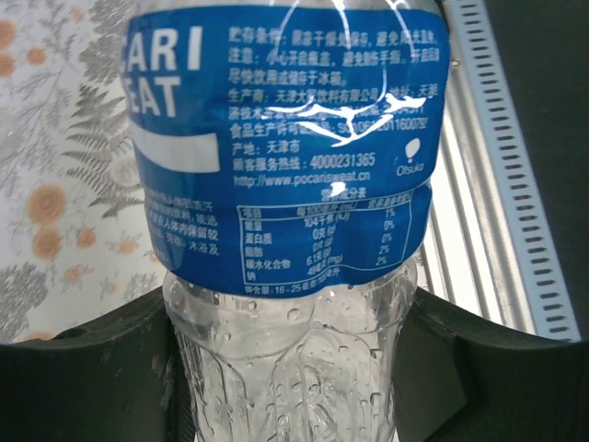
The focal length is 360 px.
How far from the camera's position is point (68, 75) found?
0.398 m

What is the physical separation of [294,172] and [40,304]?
0.387m

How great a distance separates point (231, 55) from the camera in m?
0.056

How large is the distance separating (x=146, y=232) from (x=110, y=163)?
86 millimetres

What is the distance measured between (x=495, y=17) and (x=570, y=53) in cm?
9.1

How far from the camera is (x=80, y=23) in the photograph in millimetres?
411

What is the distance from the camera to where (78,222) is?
364 millimetres

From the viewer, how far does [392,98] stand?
0.207ft

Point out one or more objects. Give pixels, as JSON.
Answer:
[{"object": "blue label band", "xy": [286, 138]}]

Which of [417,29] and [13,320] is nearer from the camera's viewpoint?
[417,29]

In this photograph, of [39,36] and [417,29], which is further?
[39,36]

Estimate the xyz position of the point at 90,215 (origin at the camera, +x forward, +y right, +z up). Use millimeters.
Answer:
(365, -204, 7)

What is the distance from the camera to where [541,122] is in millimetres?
385

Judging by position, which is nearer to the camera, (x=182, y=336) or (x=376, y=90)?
(x=376, y=90)

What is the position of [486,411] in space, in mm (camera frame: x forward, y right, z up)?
(60, 33, -32)

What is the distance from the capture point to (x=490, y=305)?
34.7cm

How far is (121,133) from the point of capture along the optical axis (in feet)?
1.257

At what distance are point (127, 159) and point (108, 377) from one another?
1.159 ft
